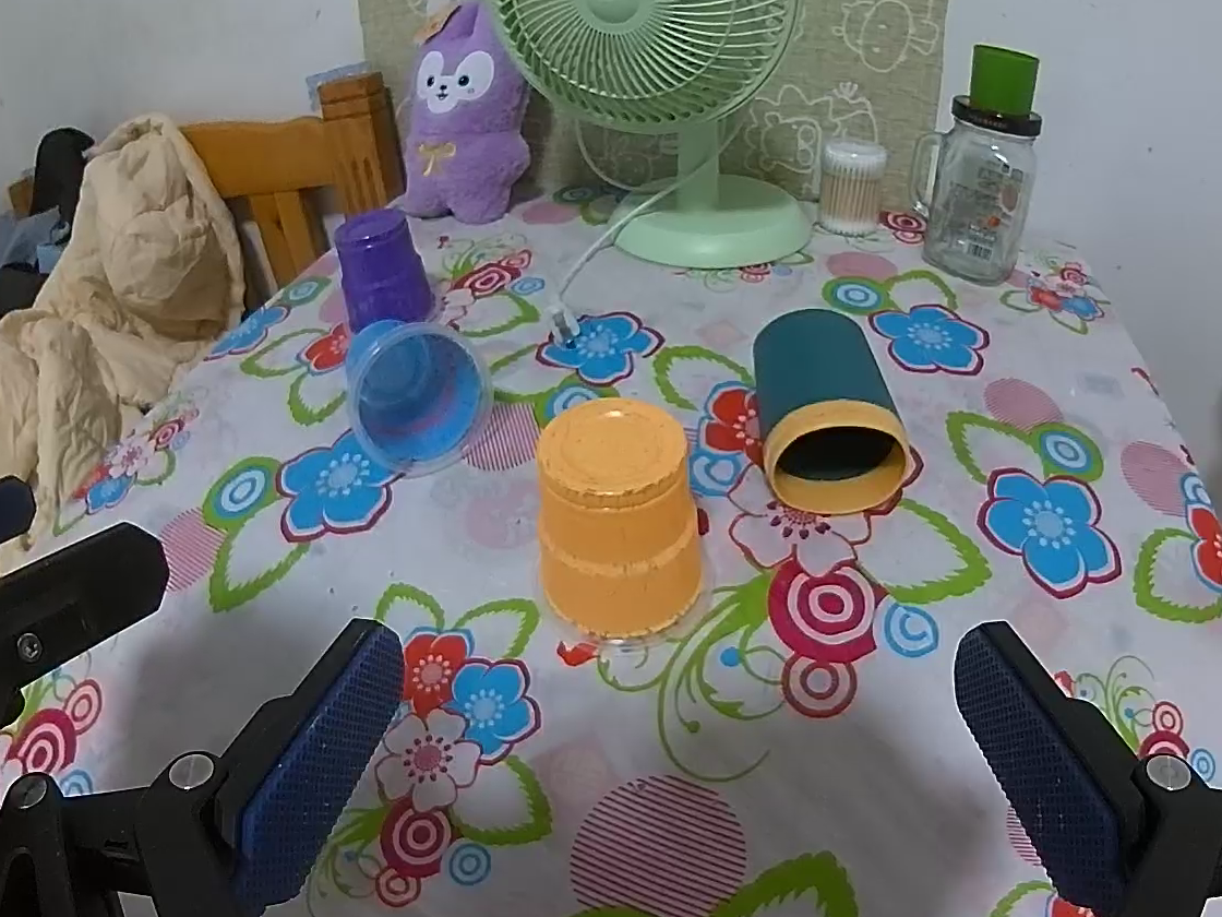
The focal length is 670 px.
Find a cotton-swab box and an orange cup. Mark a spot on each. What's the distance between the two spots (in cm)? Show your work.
Cotton-swab box: pixel (853, 186), depth ≈ 53.2 cm
Orange cup: pixel (619, 530), depth ≈ 22.7 cm
Difference in the image plane ≈ 29.8 cm
Depth difference = 53.2 - 22.7 = 30.5 cm
Distance = √(difference in the image plane² + depth difference²) = √(29.8² + 30.5²) = 42.6 cm
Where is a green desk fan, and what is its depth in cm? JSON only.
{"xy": [651, 49], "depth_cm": 37.3}
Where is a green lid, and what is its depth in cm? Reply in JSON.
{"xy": [1004, 81], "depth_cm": 39.9}
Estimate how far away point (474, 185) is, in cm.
56.9
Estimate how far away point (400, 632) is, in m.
0.26
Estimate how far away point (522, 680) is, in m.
0.25
